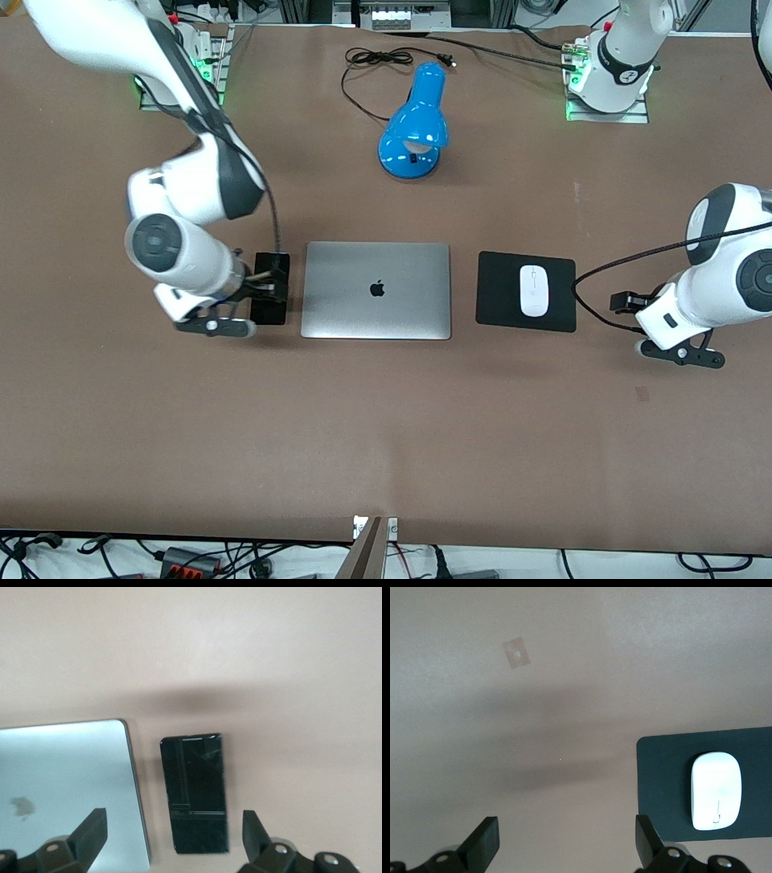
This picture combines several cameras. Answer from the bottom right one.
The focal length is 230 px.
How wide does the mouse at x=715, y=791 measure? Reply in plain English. My estimate is 6.1 cm.
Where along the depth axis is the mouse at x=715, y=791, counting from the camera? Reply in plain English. 28.1 cm from the camera.
